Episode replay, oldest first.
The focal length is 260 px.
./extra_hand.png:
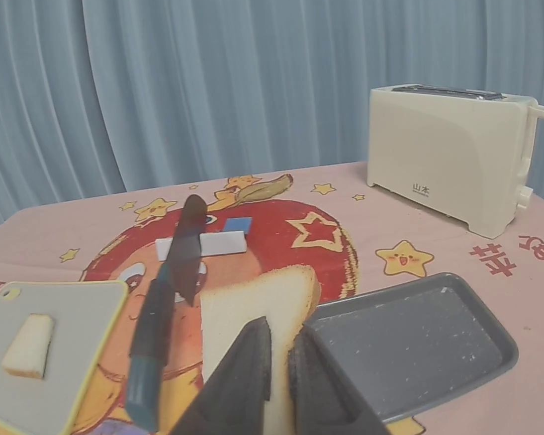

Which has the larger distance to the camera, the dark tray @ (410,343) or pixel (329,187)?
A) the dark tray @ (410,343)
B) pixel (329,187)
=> B
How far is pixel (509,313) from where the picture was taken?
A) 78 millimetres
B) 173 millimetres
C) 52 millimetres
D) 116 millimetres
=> B
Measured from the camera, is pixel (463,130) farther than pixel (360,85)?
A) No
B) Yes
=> A
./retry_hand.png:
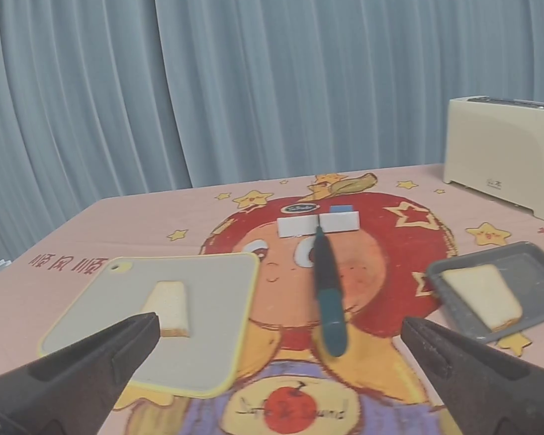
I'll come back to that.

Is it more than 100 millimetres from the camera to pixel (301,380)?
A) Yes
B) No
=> A
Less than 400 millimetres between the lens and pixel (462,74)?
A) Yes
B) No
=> B
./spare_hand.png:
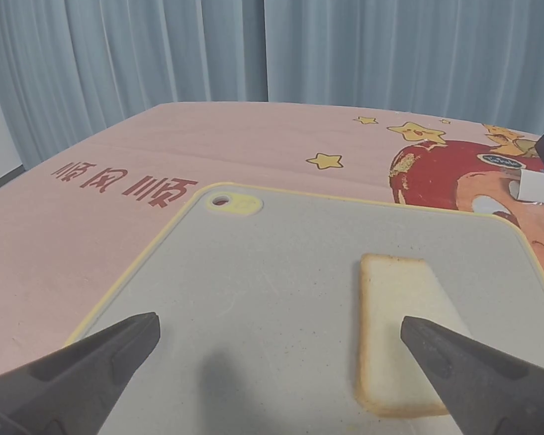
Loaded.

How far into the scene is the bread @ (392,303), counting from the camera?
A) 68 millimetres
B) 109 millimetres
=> B
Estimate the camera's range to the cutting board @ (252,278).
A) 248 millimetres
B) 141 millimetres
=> B
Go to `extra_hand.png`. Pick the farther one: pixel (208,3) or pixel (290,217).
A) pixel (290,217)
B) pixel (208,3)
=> B
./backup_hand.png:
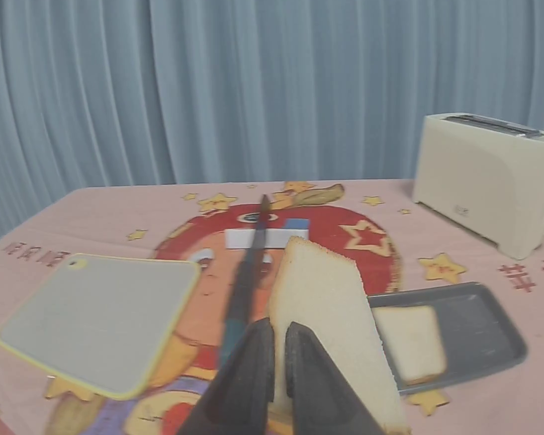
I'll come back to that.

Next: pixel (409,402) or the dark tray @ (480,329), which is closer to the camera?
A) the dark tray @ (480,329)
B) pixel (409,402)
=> B
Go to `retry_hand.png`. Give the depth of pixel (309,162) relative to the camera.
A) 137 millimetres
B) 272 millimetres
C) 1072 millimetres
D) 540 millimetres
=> C
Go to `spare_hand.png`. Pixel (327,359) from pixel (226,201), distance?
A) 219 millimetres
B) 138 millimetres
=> B
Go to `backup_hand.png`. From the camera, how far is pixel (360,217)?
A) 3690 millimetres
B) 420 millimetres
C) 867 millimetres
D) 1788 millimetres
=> B
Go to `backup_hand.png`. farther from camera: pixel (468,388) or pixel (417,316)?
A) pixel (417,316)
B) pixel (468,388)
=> A
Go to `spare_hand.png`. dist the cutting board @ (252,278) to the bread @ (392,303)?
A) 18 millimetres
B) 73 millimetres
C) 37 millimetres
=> B
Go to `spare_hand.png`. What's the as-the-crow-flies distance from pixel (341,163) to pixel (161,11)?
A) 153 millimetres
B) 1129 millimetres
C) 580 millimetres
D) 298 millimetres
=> B
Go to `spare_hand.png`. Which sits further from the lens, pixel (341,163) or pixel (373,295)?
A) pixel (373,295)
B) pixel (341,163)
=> B
